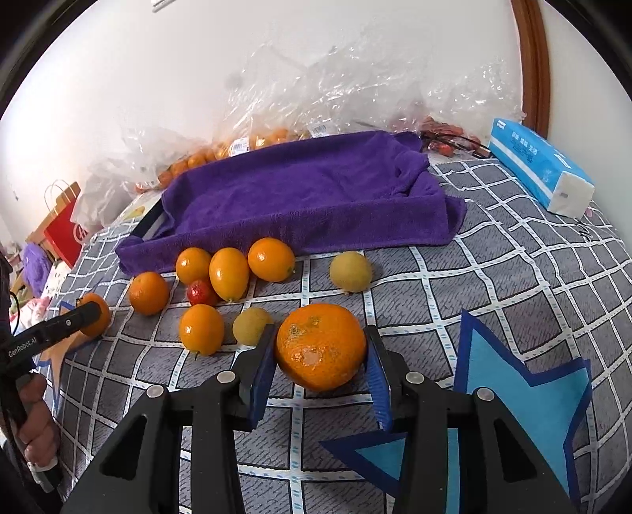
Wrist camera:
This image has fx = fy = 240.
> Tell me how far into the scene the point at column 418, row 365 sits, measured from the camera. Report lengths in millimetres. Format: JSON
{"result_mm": 115}
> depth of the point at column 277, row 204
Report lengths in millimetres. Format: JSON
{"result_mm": 255}
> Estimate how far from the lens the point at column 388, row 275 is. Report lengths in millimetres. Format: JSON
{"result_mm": 163}
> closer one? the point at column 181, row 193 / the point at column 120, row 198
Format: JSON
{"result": "point at column 181, row 193"}
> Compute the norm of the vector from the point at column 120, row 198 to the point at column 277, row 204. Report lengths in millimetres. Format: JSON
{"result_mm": 568}
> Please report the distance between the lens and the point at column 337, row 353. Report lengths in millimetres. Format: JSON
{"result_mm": 91}
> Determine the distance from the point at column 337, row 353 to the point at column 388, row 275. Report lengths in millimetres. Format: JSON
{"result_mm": 87}
